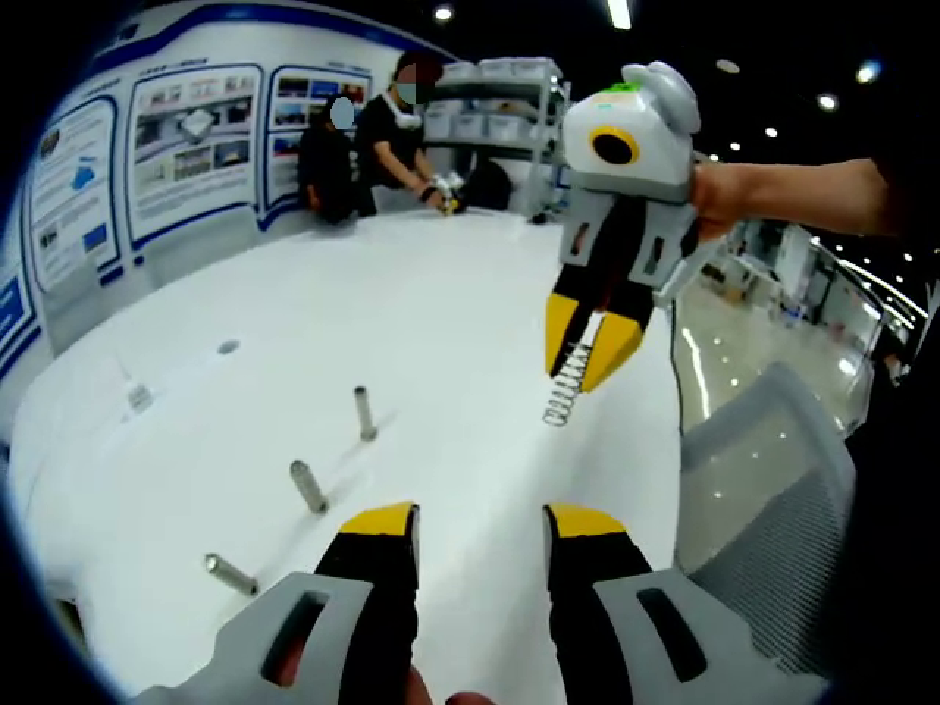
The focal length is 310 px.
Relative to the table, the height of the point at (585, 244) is 0.195 m.
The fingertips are 0.116 m off the table.
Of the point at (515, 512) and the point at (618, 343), the point at (618, 343) is higher.
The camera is 0.229 m above the table.
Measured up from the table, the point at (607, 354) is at 0.151 m.
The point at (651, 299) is 0.181 m above the table.
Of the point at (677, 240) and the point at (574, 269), the point at (677, 240) is higher.
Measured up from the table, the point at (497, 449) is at 0.000 m.
